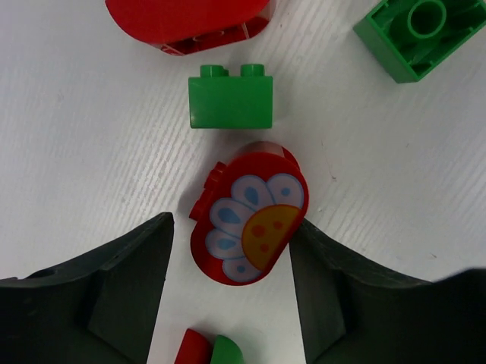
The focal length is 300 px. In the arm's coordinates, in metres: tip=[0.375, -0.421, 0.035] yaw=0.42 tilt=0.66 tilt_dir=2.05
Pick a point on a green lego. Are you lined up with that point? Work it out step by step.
Green lego: at (411, 36)
Where the gripper would land if lowered vertically: (229, 220)
Gap right in the picture: about 0.069 m
Gap up in the picture: about 0.080 m
Picture right, in the arm's axes = (cos(yaw), sin(yaw)) = (cos(0.42), sin(0.42)) = (0.913, 0.408)
Picture up, in the arm's axes = (-sin(yaw), cos(yaw)) = (-0.408, 0.913)
Move = gap right * picture right + gap up * picture up = 0.069 * (0.913, 0.408) + 0.080 * (-0.408, 0.913) = (0.030, 0.101) m
New position = tip + move = (0.375, -0.421) + (0.030, 0.101) = (0.405, -0.320) m
Distance to move = sqrt(0.030^2 + 0.101^2) = 0.105 m
Lined up (within 0.02 m)? 0.105 >= 0.02, so no
